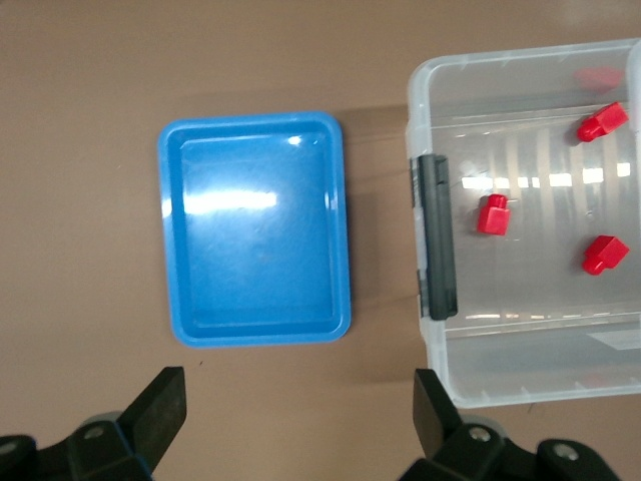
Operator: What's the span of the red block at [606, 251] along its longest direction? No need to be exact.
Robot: 6 cm
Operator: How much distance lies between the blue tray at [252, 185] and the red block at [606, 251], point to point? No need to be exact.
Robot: 52 cm
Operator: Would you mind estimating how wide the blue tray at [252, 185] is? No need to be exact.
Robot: 27 cm
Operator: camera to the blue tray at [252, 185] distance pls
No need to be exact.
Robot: 59 cm
